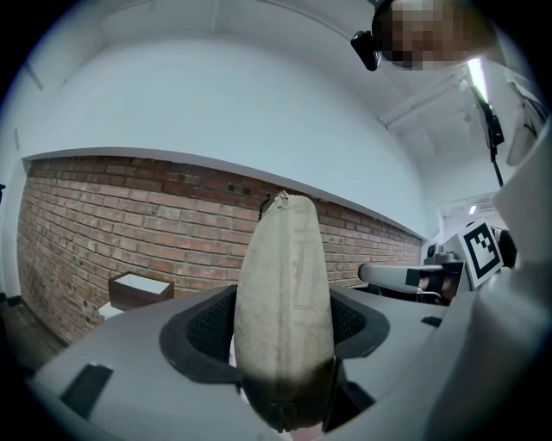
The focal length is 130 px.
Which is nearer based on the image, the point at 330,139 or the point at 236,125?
the point at 236,125

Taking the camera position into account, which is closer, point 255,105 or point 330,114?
point 255,105

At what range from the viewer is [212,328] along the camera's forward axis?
0.234 ft

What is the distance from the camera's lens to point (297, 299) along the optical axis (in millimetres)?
81

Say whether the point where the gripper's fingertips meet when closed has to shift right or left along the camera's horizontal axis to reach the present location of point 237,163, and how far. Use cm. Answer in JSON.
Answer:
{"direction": "left", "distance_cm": 16.0}

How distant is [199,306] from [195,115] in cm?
71.9

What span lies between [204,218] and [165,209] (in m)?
0.192

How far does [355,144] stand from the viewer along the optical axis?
2.644 ft

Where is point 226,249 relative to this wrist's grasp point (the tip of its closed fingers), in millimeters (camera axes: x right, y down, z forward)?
(-231, 68, 458)

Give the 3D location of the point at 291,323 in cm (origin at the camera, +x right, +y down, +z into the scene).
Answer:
(1.1, 6.9, 7.6)

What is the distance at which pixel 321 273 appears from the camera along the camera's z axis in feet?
0.300

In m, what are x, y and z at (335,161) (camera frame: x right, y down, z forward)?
(0.357, -0.364, 0.689)

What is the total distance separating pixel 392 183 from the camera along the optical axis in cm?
98.1

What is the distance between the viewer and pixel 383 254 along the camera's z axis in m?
1.002

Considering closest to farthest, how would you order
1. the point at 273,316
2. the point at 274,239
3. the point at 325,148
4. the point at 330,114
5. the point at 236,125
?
the point at 273,316, the point at 274,239, the point at 236,125, the point at 325,148, the point at 330,114

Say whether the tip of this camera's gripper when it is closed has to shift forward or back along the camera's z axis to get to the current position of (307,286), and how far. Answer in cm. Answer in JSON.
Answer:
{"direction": "back", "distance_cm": 2.6}

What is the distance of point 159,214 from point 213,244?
286 millimetres

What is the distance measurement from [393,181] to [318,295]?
60.35 inches

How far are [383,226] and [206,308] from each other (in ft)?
4.746

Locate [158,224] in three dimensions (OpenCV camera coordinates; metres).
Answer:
(-0.522, 0.007, 0.467)

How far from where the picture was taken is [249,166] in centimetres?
50.4

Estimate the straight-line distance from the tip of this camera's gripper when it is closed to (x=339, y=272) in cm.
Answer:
83.5

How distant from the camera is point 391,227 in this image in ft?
3.608

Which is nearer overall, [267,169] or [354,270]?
[267,169]

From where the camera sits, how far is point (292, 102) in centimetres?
63.2

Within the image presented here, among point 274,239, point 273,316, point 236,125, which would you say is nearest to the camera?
point 273,316

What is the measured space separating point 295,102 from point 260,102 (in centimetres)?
25.1
